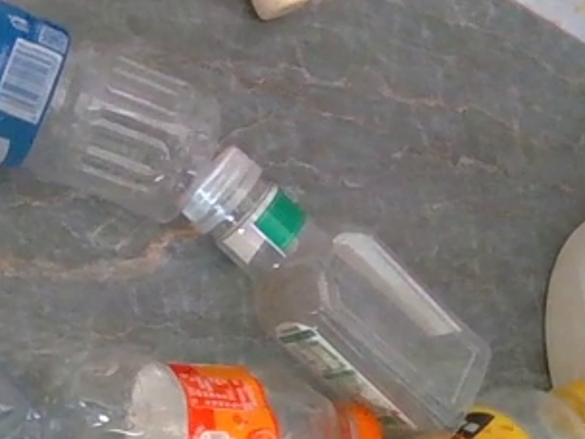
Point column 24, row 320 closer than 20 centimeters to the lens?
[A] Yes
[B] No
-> [B]
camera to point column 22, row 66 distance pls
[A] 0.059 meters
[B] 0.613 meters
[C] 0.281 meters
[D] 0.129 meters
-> [C]
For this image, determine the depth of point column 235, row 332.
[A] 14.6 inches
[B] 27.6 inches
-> [A]
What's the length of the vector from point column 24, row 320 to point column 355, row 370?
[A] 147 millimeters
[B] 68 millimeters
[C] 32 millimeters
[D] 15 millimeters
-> [A]
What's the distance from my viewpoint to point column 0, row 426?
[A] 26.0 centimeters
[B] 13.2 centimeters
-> [A]
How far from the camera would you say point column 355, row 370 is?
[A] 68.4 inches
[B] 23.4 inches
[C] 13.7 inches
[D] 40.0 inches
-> [C]
